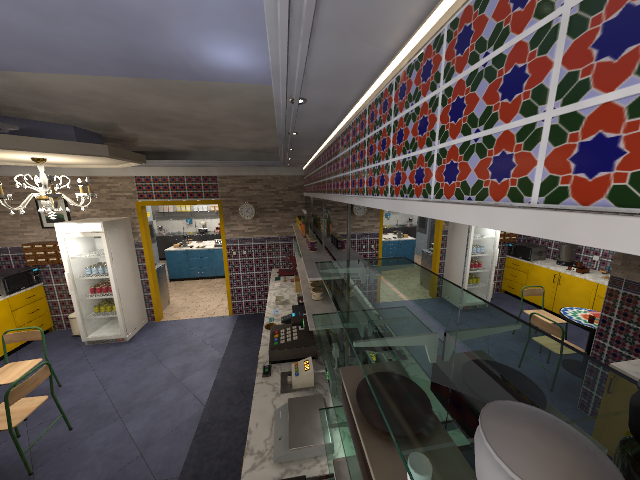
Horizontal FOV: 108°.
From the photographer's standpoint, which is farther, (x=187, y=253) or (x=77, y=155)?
(x=187, y=253)

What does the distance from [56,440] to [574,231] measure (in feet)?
13.131

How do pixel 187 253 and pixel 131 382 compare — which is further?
pixel 187 253

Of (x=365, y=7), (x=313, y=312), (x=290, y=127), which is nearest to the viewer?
(x=365, y=7)

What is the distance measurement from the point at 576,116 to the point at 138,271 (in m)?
5.210

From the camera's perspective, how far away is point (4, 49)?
43.35 inches

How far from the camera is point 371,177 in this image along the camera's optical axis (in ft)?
3.314

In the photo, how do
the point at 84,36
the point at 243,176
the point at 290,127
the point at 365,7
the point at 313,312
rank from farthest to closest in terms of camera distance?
the point at 243,176, the point at 313,312, the point at 290,127, the point at 84,36, the point at 365,7

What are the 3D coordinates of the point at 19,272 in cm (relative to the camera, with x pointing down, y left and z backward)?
(49.3, 455.7, -357.3)

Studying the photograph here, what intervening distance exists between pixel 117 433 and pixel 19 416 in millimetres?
771

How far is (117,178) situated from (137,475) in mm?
3907

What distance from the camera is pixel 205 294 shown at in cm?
551.8

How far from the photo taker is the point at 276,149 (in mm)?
3792

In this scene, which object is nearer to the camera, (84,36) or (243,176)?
(84,36)

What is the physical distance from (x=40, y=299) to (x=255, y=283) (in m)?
3.438

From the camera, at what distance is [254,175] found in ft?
13.524

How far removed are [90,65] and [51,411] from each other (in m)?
3.563

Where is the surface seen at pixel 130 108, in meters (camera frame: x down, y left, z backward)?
(-1.052, 1.515, -1.884)

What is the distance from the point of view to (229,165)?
3.743m

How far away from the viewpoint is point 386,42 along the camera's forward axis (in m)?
0.695

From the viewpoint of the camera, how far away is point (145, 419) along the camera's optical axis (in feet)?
8.147

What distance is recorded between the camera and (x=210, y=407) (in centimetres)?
261.2

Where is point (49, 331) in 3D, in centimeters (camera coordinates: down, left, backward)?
(158.6, 468.9, -408.5)
